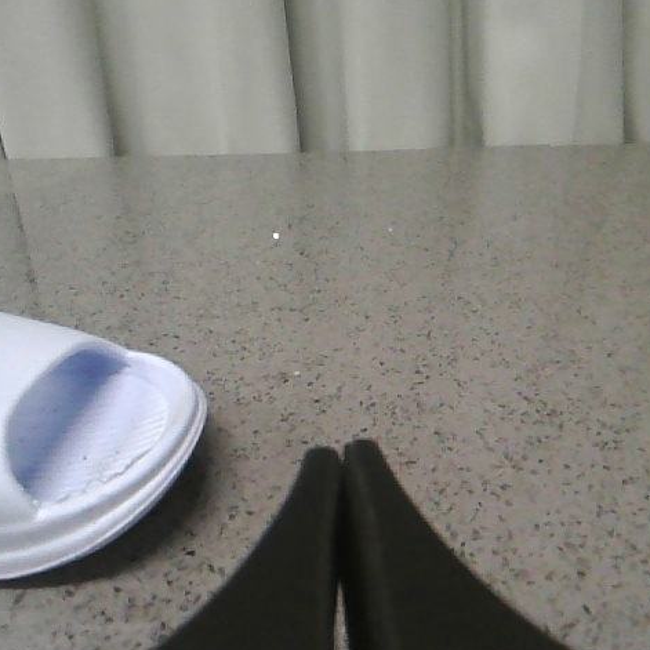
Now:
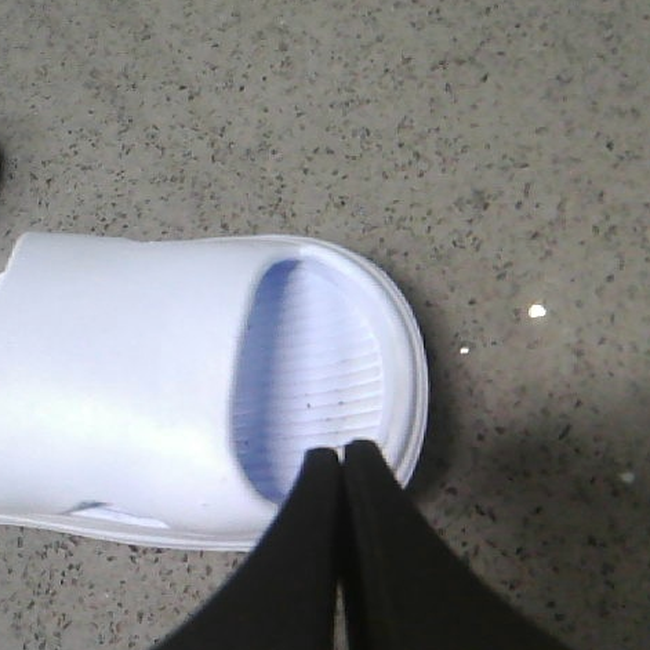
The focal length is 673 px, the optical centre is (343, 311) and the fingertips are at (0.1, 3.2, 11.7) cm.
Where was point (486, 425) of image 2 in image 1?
[239, 509]
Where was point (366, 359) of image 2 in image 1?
[152, 423]
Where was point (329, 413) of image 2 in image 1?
[101, 461]
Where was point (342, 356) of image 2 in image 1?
[133, 423]
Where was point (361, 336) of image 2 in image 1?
[156, 409]
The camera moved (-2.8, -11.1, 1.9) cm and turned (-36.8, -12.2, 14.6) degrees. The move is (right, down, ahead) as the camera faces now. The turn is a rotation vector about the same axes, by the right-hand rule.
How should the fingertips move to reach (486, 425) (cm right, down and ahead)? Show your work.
Match in image 1: (239, 509)
Lens distortion: small
With the camera's turn undone = (239, 509) rotated by (36.8, 12.2, -14.6) degrees = (383, 65)
Shift in y = 65 - 425 = -360 px
Pixels from centre = 65 - 311 = -246 px
Depth = (focal length · move down - pixels from centre · move ahead) / shift = (673 · (-11.1) - (-246) · 1.9) / (-360) = (-7470.3 - (-467.4)) / (-360) = -7002.9 / (-360) = 19.5 cm
Right of the camera = (x - centre x) · depth / focal length = (486 - 343) · 19.5 / 673 = 4.1 cm
Down from the camera = (y - centre y) · depth / focal length = (425 - 311) · 19.5 / 673 = 3.3 cm
From the fingertips = (right, down, depth) - fingertips = (4.1, 3.3, 19.5) - (0.1, 3.2, 11.7) = (4.0, 0.1, 7.8) cm
Between the fingers? no
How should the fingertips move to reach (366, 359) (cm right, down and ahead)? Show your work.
Match in image 1: (152, 423)
Lens distortion: small
With the camera's turn undone = (152, 423) rotated by (36.8, 12.2, -14.6) degrees = (270, 2)
Shift in y = 2 - 359 = -357 px
Pixels from centre = 2 - 311 = -309 px
Depth = (focal length · move down - pixels from centre · move ahead) / shift = (673 · (-11.1) - (-309) · 1.9) / (-357) = (-7470.3 - (-587.1)) / (-357) = -6883.2 / (-357) = 19.3 cm
Right of the camera = (x - centre x) · depth / focal length = (366 - 343) · 19.3 / 673 = 0.7 cm
Down from the camera = (y - centre y) · depth / focal length = (359 - 311) · 19.3 / 673 = 1.4 cm
From the fingertips = (right, down, depth) - fingertips = (0.7, 1.4, 19.3) - (0.1, 3.2, 11.7) = (0.6, -1.8, 7.6) cm
Between the fingers? no
